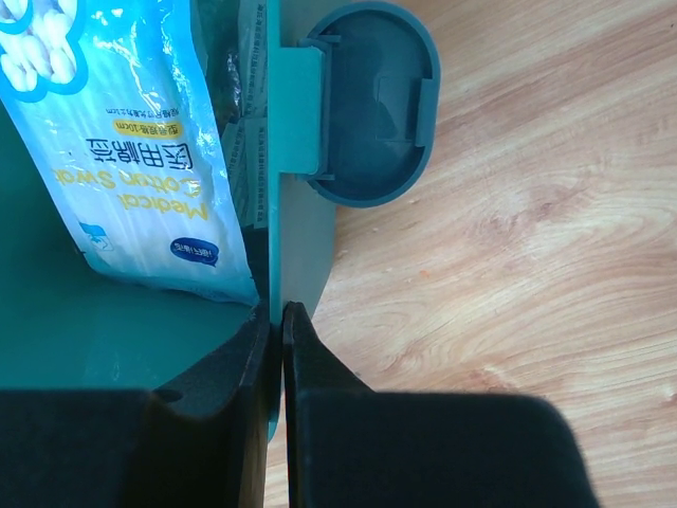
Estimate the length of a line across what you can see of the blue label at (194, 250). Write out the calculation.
Actual span ≈ 2.0 cm
Edge pixels: (171, 245), (217, 255)
Span in the image = sqrt((217 - 171)^2 + (255 - 245)^2) = 47 px
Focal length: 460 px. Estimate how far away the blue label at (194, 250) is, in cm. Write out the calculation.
Depth = focal length * actual span / span in the image = 460 * 2.0 / 47 = 19.6 cm
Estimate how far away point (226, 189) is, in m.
0.159
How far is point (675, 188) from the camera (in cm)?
19.4
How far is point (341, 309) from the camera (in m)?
0.253
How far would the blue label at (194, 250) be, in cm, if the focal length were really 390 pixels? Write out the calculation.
Depth = focal length * actual span / span in the image = 390 * 2.0 / 47 = 16.6 cm
